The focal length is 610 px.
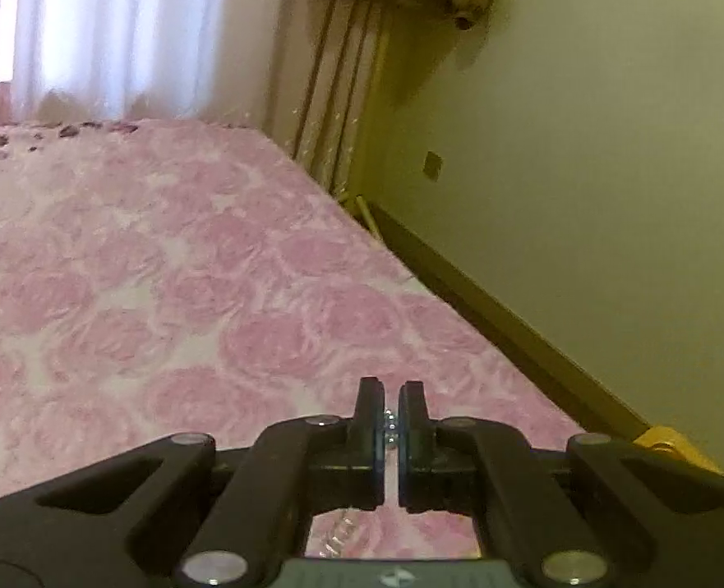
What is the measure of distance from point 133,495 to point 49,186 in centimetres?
94.1

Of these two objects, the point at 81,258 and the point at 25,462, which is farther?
the point at 81,258

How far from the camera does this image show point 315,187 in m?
1.037

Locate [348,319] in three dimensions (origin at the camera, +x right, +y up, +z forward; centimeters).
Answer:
(-1.5, -2.9, 70.7)

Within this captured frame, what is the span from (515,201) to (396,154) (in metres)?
0.631

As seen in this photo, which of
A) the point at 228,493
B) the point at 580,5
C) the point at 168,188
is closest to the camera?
the point at 228,493

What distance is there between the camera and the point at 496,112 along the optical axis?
179.1cm

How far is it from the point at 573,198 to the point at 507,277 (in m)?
0.354

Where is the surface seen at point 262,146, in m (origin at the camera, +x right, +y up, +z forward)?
(-0.197, 0.287, 1.170)

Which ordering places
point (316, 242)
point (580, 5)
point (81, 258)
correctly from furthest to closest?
point (580, 5), point (316, 242), point (81, 258)

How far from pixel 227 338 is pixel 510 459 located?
57.8cm

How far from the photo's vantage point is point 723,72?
3.745 feet

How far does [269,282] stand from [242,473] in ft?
2.226

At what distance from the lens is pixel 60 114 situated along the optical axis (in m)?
1.571

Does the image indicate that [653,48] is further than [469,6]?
No

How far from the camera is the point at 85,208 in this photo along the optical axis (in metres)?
0.839

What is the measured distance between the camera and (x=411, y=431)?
4.31 inches

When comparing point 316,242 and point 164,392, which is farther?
point 316,242

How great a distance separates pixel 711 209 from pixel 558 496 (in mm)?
1406

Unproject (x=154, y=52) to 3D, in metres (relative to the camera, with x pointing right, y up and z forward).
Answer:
(-0.615, 0.692, 1.625)

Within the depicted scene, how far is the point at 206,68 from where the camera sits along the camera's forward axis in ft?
5.671

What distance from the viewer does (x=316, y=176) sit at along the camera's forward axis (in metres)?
2.111

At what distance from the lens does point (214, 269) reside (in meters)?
0.767
